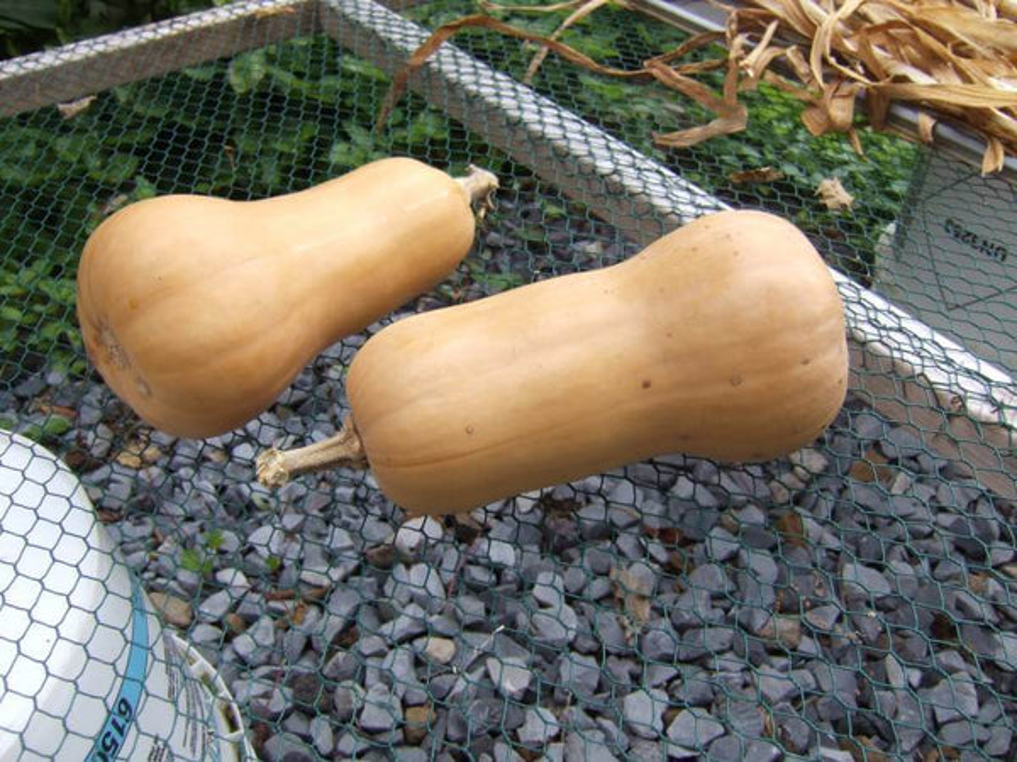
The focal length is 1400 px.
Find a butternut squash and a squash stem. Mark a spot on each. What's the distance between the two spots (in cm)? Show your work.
Butternut squash: pixel (599, 369), depth ≈ 70.9 cm
Squash stem: pixel (312, 458), depth ≈ 71.9 cm
Gap in the image plane ≈ 15.3 cm
Depth gap = 71.9 - 70.9 = 1.0 cm
Distance = √(gap in the image plane² + depth gap²) = √(15.3² + 1.0²) = 15.3 cm
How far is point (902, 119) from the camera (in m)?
0.94
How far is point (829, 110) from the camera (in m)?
0.94
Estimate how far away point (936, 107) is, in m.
0.93
